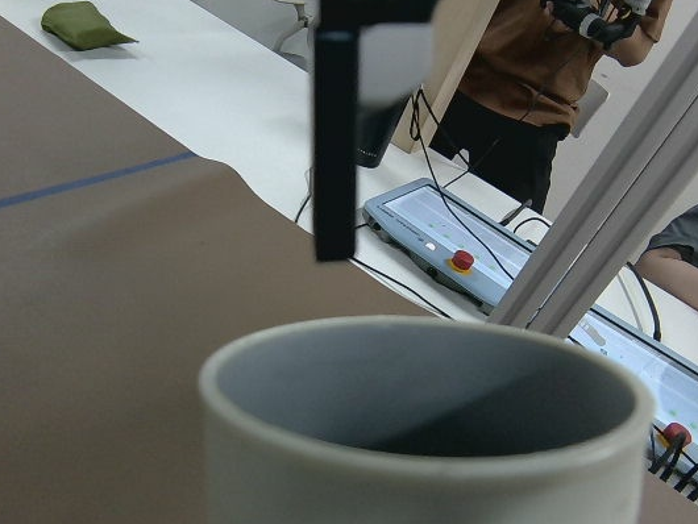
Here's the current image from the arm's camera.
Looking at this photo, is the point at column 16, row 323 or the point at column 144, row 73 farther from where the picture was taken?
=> point at column 144, row 73
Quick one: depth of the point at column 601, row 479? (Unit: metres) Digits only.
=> 0.096
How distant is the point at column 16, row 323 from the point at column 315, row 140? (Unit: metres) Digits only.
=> 0.284
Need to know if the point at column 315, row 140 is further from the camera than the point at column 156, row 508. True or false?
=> False
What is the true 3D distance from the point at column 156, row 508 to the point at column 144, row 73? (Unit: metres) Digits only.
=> 0.884
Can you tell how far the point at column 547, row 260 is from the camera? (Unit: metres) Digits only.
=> 0.490
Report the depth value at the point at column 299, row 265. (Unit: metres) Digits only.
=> 0.590
